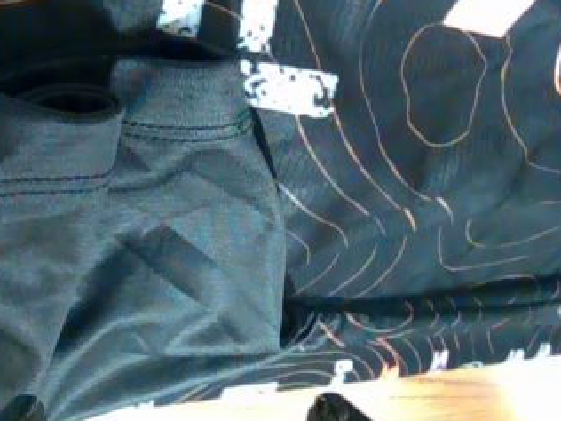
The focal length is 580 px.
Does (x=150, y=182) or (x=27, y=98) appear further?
(x=150, y=182)

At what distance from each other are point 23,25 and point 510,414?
409mm

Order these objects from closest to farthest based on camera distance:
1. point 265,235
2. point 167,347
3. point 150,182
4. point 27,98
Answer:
point 27,98 → point 150,182 → point 265,235 → point 167,347

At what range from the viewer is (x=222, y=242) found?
167 mm

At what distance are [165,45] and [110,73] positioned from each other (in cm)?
1.4

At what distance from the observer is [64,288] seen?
148mm

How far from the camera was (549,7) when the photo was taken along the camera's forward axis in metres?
0.18

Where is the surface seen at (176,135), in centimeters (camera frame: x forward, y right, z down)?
(13.1, -2.4, -1.7)

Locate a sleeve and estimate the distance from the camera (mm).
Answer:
(86,235), 141 mm

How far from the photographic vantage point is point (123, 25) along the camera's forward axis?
0.12 metres

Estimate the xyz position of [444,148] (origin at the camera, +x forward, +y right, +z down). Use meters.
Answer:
(0.195, 0.051, -0.020)

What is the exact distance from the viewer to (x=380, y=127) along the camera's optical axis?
17.3 cm

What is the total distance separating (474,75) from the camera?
0.19m

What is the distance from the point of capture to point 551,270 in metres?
0.30

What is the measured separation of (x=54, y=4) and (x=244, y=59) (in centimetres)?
4.5

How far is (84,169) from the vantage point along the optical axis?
0.387 ft

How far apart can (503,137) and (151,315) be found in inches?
5.19

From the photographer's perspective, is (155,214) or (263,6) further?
(155,214)
